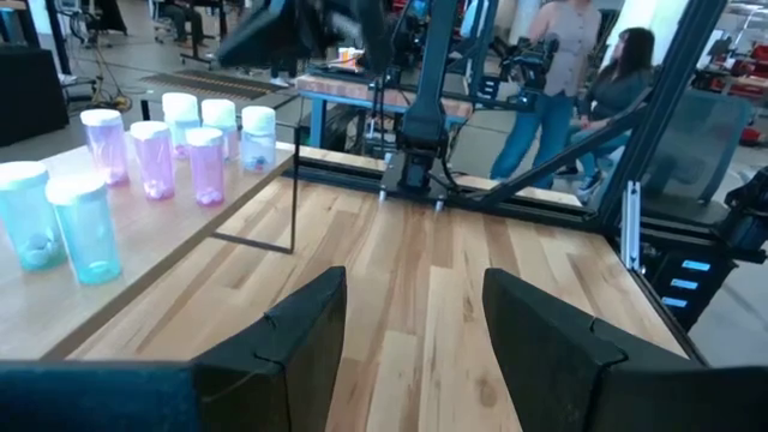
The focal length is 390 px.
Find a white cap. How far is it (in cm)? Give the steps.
Location: (259, 125)
Opposite edges: (241, 120), (275, 120)
Span in the image = 275 - 241 = 34 px
Physical span ≈ 3.4 cm
Depth = focal length · physical span / span in the image = 390 · 3.4 / 34 = 39.0 cm
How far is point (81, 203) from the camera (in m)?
0.208
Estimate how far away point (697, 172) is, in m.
2.161
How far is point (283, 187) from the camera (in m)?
0.707
